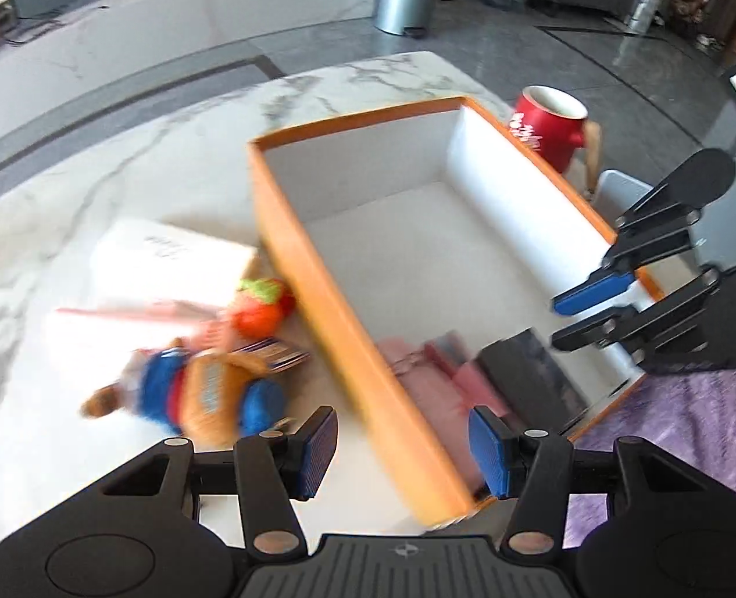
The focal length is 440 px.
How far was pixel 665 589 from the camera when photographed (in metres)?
0.037

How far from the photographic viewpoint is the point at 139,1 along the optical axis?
962 mm

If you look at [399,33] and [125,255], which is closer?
[125,255]

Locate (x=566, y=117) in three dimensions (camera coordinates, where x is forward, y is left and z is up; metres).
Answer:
(0.366, -0.195, 0.184)

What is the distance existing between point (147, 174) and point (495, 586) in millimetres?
446

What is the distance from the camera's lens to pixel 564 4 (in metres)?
1.637

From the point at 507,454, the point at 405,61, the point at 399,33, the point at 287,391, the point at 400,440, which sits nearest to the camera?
the point at 507,454

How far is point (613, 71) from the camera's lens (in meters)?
1.474

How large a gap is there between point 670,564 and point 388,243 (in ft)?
1.062

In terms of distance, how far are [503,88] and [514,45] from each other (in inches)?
17.76

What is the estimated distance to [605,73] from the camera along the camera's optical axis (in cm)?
145.0

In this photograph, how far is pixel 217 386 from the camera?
22.1 centimetres

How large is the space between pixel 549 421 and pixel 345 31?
5.156 ft

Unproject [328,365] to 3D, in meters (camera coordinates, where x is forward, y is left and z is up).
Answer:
(0.285, 0.027, -0.044)

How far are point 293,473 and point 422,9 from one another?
161.7cm

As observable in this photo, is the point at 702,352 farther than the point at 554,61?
No

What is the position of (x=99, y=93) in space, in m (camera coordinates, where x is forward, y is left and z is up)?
(1.105, 0.922, 0.683)

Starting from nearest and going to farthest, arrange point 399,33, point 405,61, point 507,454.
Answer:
point 507,454
point 405,61
point 399,33

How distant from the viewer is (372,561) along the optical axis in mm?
54

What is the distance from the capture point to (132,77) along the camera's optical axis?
3.790 feet

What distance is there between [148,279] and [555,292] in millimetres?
332

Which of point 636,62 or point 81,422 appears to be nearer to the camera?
point 81,422

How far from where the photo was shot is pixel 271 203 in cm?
26.9
